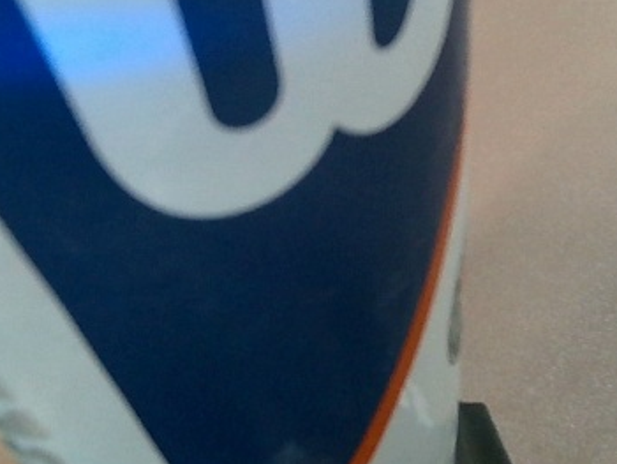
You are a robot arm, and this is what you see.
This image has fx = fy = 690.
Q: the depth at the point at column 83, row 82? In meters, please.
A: 0.045 meters.
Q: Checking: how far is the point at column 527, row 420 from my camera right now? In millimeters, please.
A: 201 millimeters.
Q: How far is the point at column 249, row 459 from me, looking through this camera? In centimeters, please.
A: 7.6 centimeters.
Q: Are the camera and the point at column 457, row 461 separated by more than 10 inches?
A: No.
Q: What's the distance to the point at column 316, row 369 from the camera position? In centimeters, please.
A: 6.9 centimeters.
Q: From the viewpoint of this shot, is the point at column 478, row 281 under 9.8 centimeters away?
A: No.
